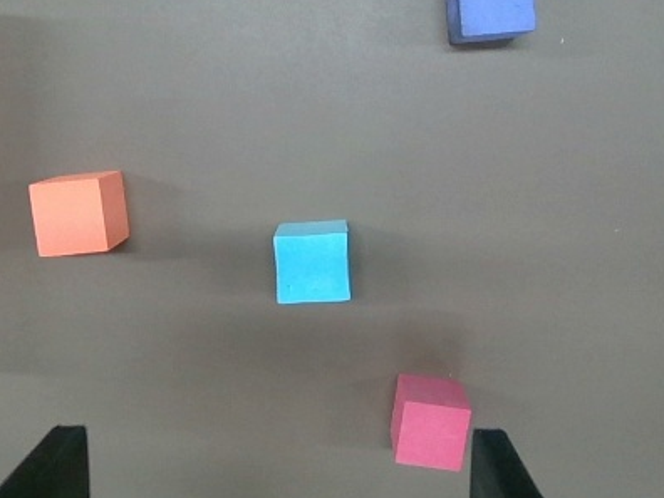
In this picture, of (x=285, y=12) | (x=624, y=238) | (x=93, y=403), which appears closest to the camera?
(x=285, y=12)

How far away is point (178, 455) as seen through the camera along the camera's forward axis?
0.653 m

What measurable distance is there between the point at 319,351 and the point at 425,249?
140mm

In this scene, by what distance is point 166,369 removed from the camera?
24.92 inches

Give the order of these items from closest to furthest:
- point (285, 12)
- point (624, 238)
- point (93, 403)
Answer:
point (285, 12)
point (624, 238)
point (93, 403)

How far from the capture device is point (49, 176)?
1.935 feet

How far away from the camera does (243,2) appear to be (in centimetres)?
55.3

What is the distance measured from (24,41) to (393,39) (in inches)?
12.94

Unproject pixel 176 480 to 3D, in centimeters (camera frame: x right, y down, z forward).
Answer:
(-15.4, 22.9, 66.0)

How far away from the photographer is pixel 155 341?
626mm

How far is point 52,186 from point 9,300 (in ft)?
0.504

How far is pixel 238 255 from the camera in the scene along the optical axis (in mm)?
606

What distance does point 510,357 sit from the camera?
0.627 metres

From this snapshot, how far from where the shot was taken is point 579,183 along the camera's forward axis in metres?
0.588

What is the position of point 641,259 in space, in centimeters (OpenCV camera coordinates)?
(28.5, 0.9, 60.4)

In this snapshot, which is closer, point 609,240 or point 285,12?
point 285,12

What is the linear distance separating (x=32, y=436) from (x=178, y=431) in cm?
14.6

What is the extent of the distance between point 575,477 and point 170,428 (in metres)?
0.400

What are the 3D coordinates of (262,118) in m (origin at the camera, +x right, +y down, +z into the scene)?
(-0.063, -0.118, 0.576)

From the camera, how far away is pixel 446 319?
619mm

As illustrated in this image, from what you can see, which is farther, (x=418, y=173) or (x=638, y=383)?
(x=638, y=383)

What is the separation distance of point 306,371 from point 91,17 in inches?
14.93
